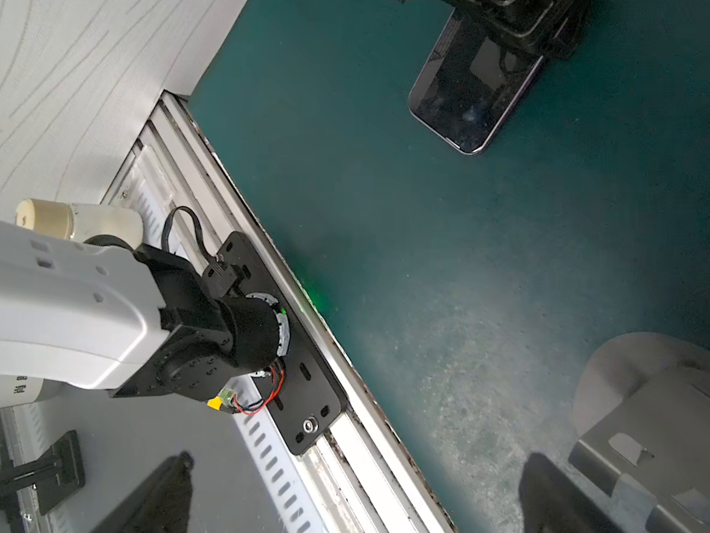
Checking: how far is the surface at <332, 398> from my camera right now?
32.8 cm.
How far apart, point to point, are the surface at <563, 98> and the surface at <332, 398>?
26.6 cm.
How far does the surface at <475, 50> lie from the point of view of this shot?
28.8 cm.
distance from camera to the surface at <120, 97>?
47.0 cm.
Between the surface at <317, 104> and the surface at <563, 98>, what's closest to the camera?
The surface at <563, 98>.
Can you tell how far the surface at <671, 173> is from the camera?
23.0 cm.
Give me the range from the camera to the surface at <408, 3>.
32.6 cm.
